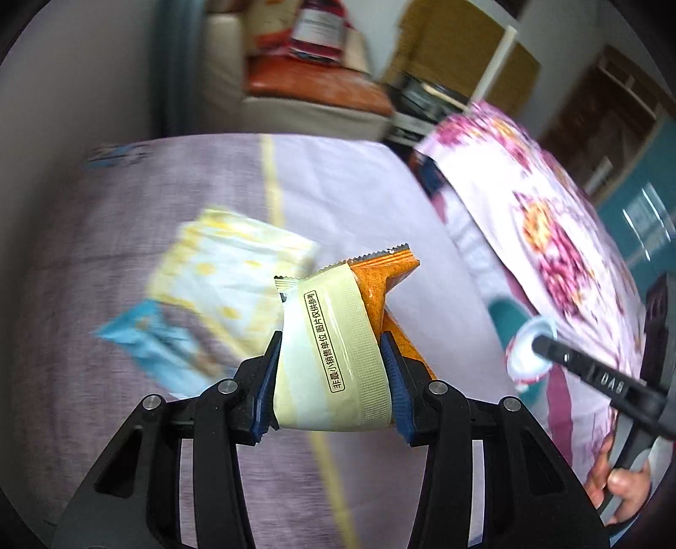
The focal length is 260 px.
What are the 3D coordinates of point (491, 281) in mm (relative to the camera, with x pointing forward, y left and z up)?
(572, -411, -16)

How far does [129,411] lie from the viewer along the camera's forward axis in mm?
137

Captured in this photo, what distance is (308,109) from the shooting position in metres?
0.874

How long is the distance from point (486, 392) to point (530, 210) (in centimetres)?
45.3

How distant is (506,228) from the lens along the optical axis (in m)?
0.497

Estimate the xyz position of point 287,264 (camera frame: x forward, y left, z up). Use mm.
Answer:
(240, 40, 10)

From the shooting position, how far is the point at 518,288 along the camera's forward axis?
1.565ft

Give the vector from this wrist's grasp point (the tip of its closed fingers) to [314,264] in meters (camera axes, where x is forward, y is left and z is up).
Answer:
(0.128, 0.016, 0.045)

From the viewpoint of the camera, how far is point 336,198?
0.324 metres

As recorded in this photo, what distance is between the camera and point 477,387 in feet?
0.774

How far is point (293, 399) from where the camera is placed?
0.257 ft

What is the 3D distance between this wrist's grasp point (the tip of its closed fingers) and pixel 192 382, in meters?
0.120

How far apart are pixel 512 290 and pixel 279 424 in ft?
2.001

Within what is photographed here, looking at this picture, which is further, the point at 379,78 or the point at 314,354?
the point at 379,78

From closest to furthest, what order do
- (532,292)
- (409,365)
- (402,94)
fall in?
1. (409,365)
2. (532,292)
3. (402,94)

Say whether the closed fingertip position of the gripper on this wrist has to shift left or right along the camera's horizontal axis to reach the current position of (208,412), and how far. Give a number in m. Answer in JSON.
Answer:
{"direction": "left", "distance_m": 0.035}

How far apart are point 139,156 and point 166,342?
0.286 m

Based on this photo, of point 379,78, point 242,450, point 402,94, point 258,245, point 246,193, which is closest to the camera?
point 242,450

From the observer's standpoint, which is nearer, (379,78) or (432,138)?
(432,138)

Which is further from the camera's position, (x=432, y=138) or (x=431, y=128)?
(x=431, y=128)

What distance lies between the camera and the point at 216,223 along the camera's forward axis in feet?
0.798

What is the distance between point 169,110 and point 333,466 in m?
1.091

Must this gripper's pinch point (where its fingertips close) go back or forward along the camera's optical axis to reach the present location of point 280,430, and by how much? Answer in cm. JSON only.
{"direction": "forward", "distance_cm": 4.0}

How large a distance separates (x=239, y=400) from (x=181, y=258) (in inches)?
7.47

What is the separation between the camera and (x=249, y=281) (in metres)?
0.225

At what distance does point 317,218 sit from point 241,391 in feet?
0.800

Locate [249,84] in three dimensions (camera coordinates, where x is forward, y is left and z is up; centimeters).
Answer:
(74.7, 30.5, 71.8)
